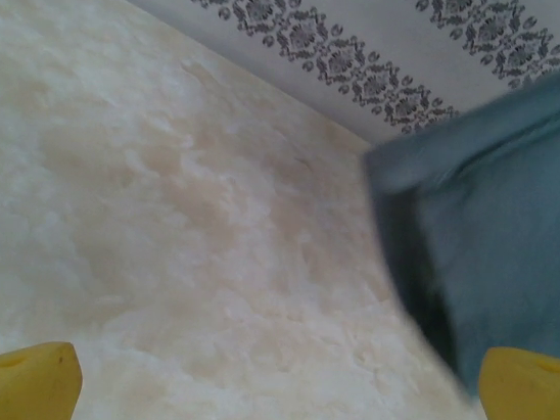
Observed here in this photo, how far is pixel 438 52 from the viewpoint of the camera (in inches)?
19.57

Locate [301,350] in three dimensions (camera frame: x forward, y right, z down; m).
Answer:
(0.328, 0.018, 0.115)

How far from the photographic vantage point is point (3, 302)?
0.226 metres

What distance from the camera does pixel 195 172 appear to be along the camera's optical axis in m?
0.365

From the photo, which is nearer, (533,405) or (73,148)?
(533,405)

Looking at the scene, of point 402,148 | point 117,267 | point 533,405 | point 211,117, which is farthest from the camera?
point 211,117

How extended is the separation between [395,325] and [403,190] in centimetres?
24.4

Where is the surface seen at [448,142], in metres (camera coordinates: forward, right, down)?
(0.201, 0.084, -0.034)

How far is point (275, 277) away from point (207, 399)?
0.395ft

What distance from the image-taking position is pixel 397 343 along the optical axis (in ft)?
1.303

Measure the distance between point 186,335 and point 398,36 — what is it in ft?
1.356

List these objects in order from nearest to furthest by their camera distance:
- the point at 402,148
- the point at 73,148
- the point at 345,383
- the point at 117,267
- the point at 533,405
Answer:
the point at 533,405
the point at 402,148
the point at 117,267
the point at 73,148
the point at 345,383

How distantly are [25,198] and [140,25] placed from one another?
0.254m

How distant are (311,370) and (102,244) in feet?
0.618

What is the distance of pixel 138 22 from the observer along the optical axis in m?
0.431

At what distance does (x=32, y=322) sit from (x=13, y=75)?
0.198m

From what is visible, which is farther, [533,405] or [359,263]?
[359,263]

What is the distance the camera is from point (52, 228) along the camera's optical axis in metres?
0.264

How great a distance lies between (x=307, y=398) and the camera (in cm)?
30.6

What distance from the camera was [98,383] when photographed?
0.232 metres

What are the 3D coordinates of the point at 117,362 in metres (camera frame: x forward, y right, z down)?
(0.243, -0.100, 0.094)

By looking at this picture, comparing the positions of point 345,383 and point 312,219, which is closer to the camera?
point 345,383

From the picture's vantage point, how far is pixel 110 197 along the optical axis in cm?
30.2
